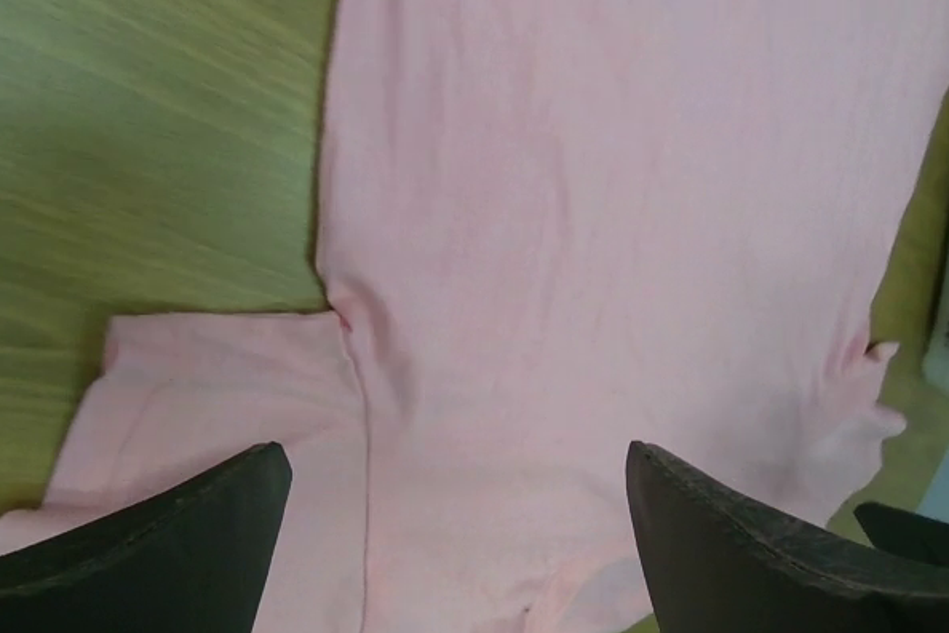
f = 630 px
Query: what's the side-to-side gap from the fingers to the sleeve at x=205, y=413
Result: 9.2cm to the left
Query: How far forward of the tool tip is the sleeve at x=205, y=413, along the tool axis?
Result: Roughly 5.1cm
